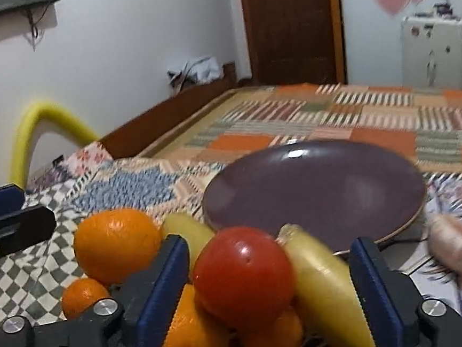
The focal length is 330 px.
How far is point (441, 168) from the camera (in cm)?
67.3
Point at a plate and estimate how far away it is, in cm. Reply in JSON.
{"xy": [343, 192], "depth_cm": 29.4}
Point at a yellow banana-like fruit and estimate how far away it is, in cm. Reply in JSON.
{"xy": [328, 303], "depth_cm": 14.7}
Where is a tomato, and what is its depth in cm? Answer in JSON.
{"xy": [242, 272], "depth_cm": 13.1}
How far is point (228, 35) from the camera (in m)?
2.729
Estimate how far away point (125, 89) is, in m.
1.663
